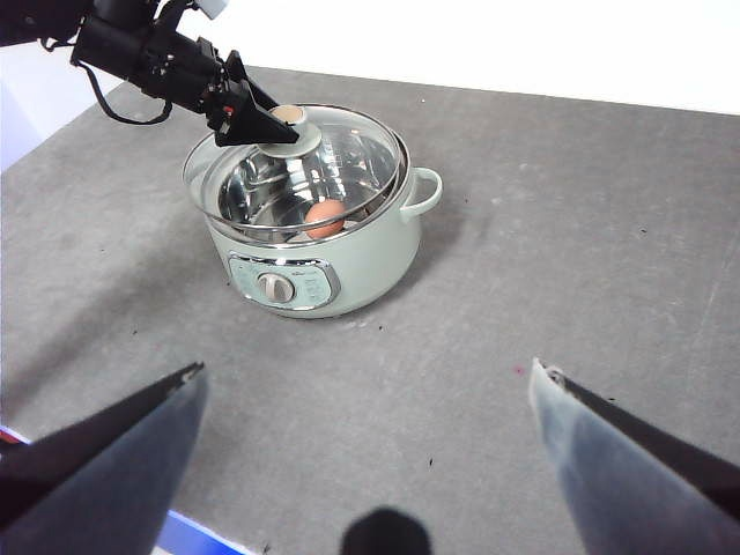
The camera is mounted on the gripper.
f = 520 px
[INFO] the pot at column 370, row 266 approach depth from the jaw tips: 394 mm.
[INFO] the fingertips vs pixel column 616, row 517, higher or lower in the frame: Higher.
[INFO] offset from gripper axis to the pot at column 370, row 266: 8 mm left, then 115 mm down.
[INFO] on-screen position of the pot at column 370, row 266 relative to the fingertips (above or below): Above.
